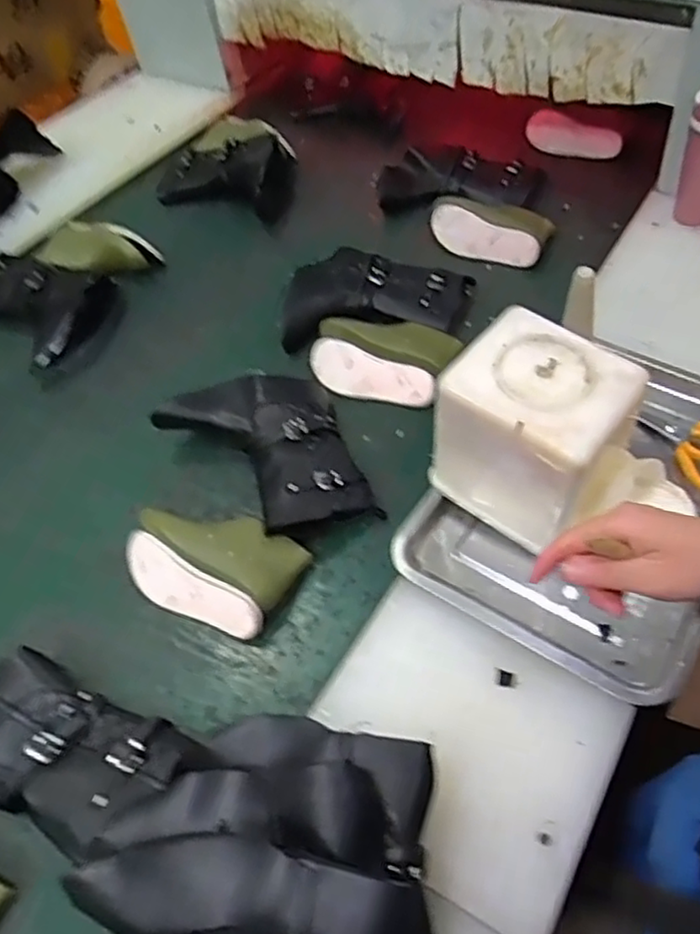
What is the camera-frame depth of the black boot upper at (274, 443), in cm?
77.2
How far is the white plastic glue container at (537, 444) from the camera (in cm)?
64.2
